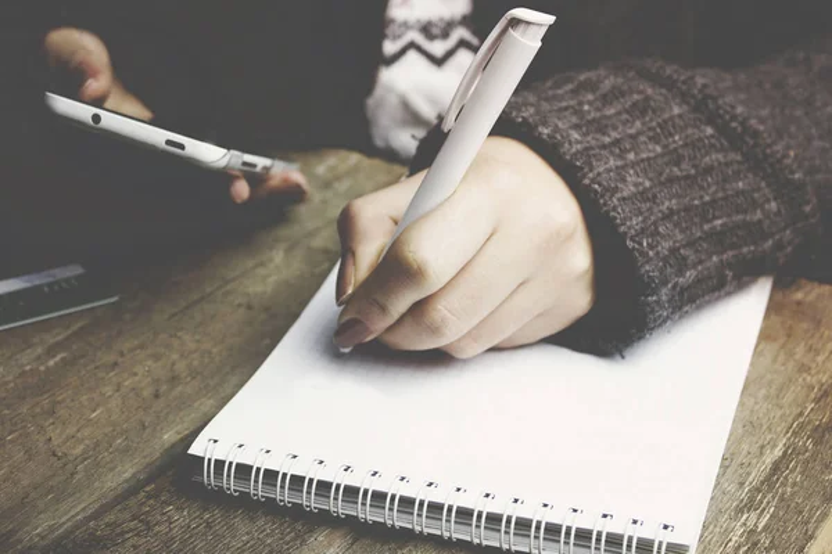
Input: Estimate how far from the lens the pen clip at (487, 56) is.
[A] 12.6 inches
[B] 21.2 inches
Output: A
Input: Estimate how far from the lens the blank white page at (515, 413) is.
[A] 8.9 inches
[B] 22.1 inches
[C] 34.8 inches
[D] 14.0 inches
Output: D
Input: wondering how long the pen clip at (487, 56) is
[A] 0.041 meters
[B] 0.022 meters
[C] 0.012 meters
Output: A
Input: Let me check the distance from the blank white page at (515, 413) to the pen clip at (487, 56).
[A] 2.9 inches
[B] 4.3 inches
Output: B
